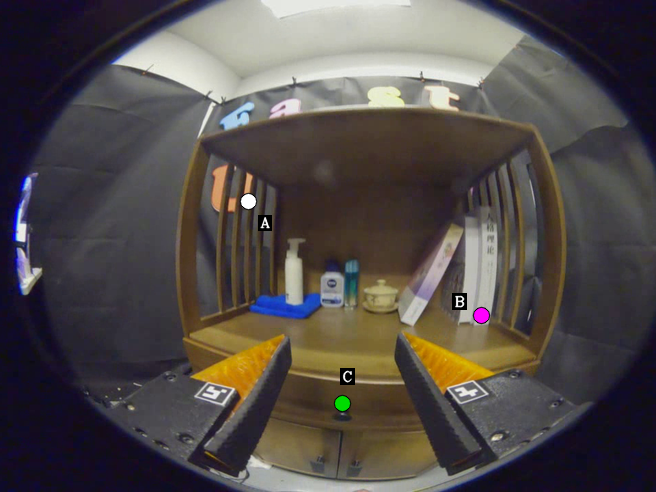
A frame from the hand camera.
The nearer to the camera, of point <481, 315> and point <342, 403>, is point <342, 403>.
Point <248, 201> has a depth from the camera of 490 millimeters.
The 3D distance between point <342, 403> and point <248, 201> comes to 492 millimeters.
